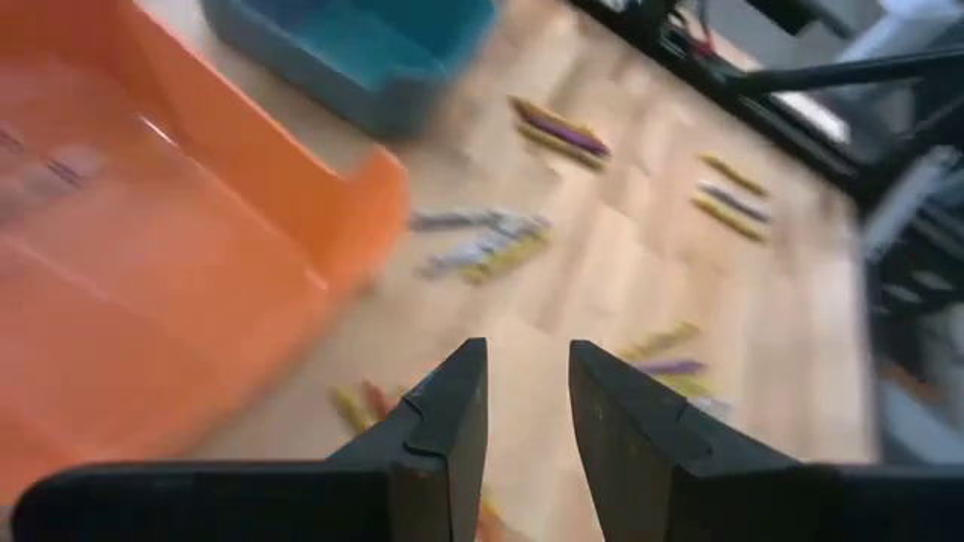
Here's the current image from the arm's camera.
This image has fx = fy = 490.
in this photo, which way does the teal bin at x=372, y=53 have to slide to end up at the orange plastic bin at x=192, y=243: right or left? left
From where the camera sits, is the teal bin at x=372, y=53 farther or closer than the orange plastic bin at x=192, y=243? farther
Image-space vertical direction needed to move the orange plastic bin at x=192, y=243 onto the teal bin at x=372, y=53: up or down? up
